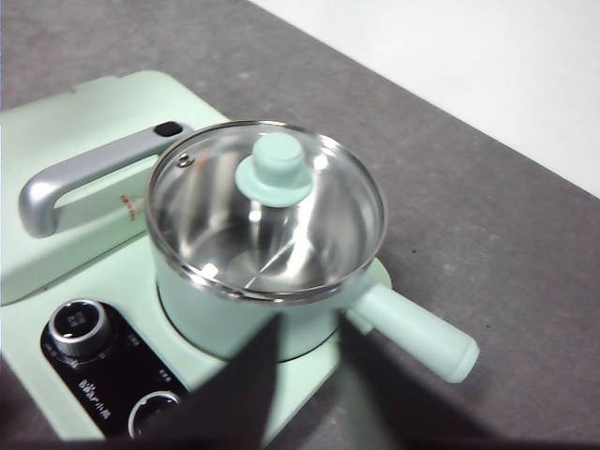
The 3D distance between pixel (13, 189) and pixel (79, 69) comes to 335 mm.
The picture puts pixel (564, 243) at a depth of 518 mm.
Looking through the camera, pixel (189, 249) is about 261 mm away.
